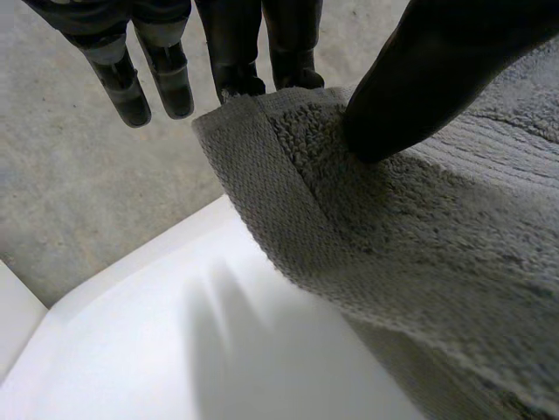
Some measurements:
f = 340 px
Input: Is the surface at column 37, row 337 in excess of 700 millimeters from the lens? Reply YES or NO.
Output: NO.
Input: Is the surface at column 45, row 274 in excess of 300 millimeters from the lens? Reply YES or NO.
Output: YES.
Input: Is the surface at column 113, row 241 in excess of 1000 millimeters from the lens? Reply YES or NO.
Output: NO.
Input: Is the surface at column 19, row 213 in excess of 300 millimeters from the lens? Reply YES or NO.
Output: YES.
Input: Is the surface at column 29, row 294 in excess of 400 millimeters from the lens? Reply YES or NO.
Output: YES.
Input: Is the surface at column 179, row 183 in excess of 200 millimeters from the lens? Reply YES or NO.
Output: YES.
